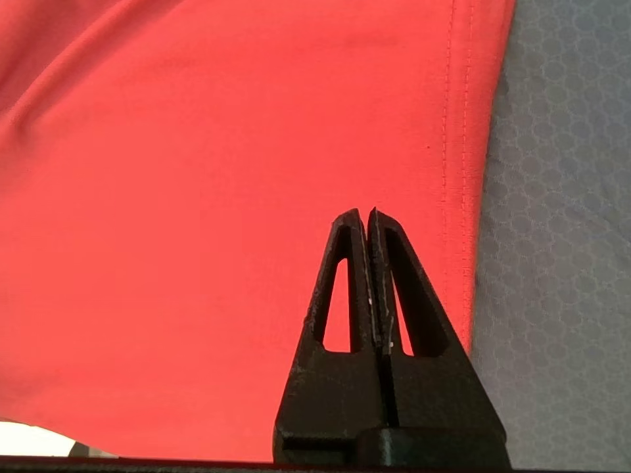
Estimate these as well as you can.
The distance from the camera to the spot at (334,52) is 17.5 centimetres.
The distance from the camera to the spot at (151,343) is 23.4 centimetres.
The distance from the camera to the spot at (75,197) is 23.1 centimetres.
The distance from the camera to the spot at (110,239) is 23.0 centimetres.
The distance from the camera to the spot at (504,109) is 16.5 centimetres.
The distance from the camera to the spot at (628,82) is 15.0 centimetres.
Looking through the camera, the spot at (89,278) is about 24.0 centimetres away.
Measured point to point, the spot at (75,197) and the spot at (504,109) are 21.7 centimetres apart.
